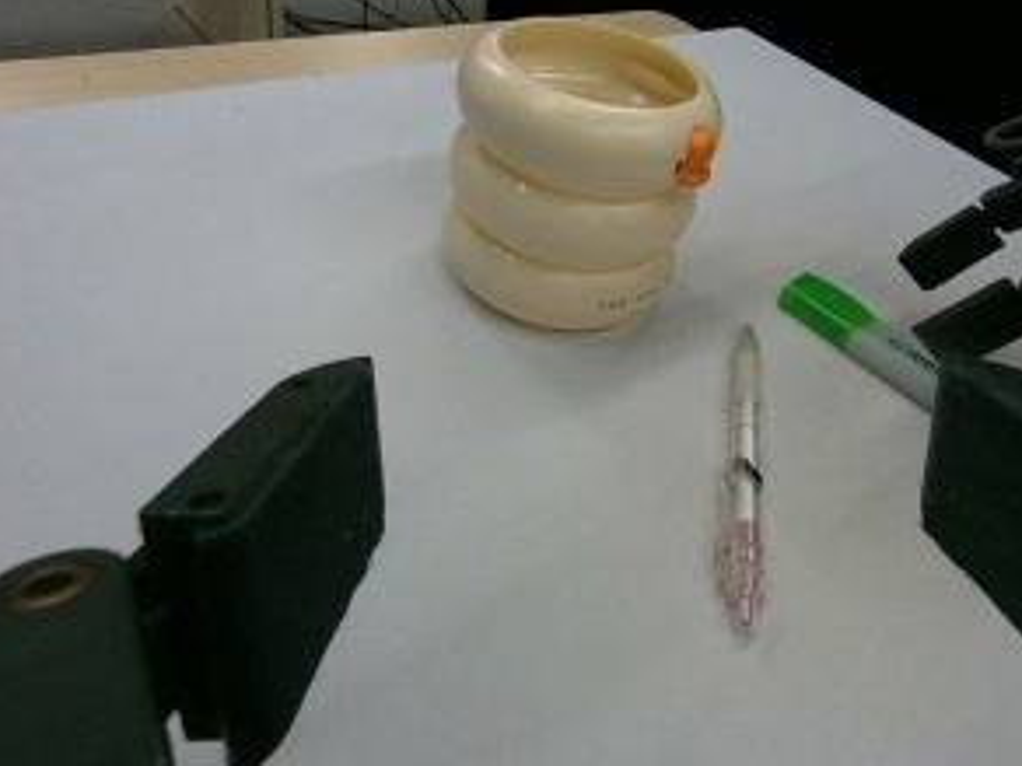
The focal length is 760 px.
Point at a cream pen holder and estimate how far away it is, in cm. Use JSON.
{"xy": [593, 117], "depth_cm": 25.2}
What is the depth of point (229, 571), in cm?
6.3
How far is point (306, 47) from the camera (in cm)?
51.6
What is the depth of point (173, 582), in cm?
6.4
